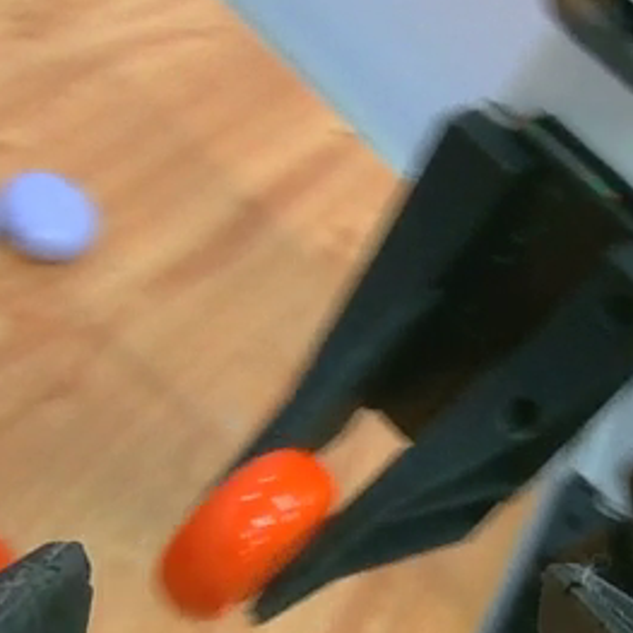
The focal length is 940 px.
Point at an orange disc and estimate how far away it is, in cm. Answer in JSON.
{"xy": [256, 521], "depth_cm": 20.9}
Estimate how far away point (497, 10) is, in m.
0.688
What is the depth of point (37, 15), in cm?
55.9
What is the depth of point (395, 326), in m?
0.226
